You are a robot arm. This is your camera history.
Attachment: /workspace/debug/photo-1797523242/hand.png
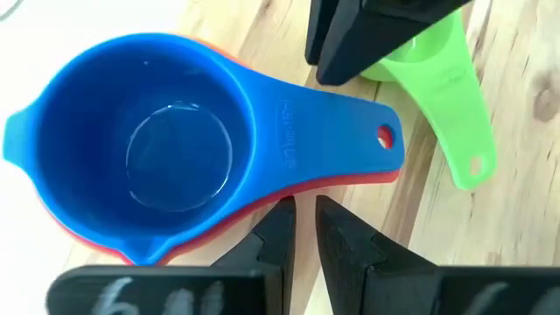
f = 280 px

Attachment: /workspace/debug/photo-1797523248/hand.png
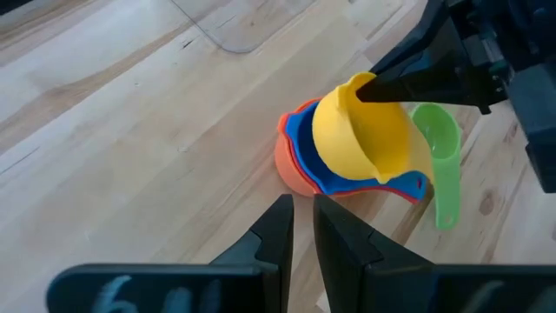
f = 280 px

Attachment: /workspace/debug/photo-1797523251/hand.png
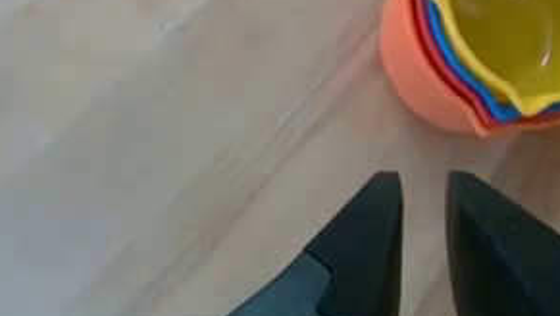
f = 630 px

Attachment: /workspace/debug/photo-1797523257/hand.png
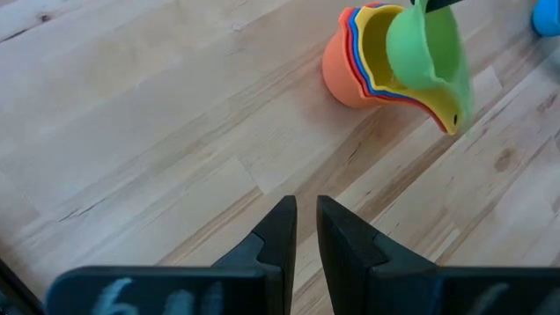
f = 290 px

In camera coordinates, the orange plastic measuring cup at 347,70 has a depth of 22.9 cm.
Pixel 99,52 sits 22.0 cm from the camera.
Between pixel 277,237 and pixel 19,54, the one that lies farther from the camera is pixel 19,54.
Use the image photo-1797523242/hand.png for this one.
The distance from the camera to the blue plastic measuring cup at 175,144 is 13.3 cm.
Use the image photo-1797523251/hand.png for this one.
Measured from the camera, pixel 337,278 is 6.9 cm away.
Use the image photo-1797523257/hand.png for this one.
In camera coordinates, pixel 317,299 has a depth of 26.8 cm.
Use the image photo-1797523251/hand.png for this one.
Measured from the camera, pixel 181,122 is 24.8 cm away.
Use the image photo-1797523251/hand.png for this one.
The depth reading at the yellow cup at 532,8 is 23.7 cm.
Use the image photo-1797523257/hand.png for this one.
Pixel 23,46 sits 20.5 cm from the camera.
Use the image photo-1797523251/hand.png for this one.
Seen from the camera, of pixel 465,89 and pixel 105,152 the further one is pixel 105,152.
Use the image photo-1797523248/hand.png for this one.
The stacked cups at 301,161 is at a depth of 21.5 cm.
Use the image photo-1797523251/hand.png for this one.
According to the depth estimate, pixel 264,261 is 24.8 cm from the camera.
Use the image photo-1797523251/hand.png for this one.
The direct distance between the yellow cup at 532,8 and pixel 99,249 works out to 19.0 cm.
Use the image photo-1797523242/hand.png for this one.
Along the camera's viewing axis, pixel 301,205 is 15.9 cm out.
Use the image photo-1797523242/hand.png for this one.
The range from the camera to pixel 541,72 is 19.2 cm.
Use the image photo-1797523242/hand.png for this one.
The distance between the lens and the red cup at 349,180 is 10.9 cm.
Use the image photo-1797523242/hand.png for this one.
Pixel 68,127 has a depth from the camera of 10.2 cm.
